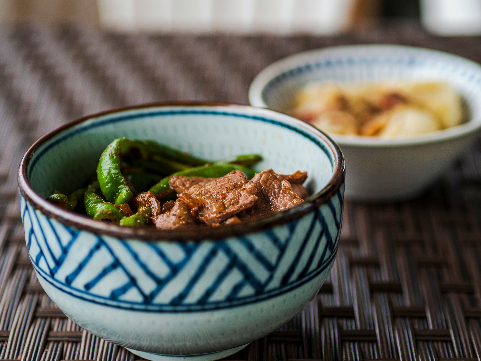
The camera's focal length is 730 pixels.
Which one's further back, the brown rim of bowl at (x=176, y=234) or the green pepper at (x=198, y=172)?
The green pepper.
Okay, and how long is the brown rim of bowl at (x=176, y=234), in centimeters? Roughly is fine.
Roughly 10 centimeters.
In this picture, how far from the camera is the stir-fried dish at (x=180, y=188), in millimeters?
Roughly 292 millimeters.
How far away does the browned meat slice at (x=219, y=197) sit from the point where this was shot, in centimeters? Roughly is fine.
Roughly 28 centimeters.
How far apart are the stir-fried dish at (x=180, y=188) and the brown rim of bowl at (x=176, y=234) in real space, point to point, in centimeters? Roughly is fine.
Roughly 7 centimeters.
